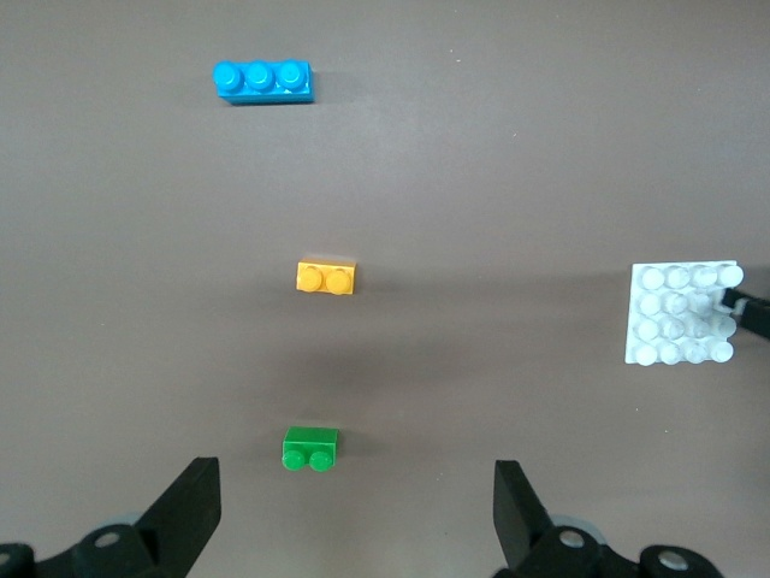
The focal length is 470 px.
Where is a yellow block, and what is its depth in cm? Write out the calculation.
Pixel: (317, 276)
Edges: (298, 274), (354, 279)
Size in pixels = √((354 - 298)² + (279 - 274)²) = 56 px
Real size ≈ 6.1 cm
Depth = focal length · real size / size in pixels = 470 · 6.1 / 56 = 51.2 cm
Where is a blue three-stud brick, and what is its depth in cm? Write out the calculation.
Pixel: (244, 83)
Edges: (216, 83), (312, 80)
Size in pixels = √((312 - 216)² + (83 - 80)²) = 96 px
Real size ≈ 9.5 cm
Depth = focal length · real size / size in pixels = 470 · 9.5 / 96 = 46.5 cm
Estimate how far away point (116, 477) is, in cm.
60.1
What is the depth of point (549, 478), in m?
0.620
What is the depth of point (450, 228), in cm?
54.6
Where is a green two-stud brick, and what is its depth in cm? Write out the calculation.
Pixel: (308, 446)
Edges: (283, 447), (335, 450)
Size in pixels = √((335 - 283)² + (450 - 447)²) = 52 px
Real size ≈ 6.3 cm
Depth = focal length · real size / size in pixels = 470 · 6.3 / 52 = 56.9 cm
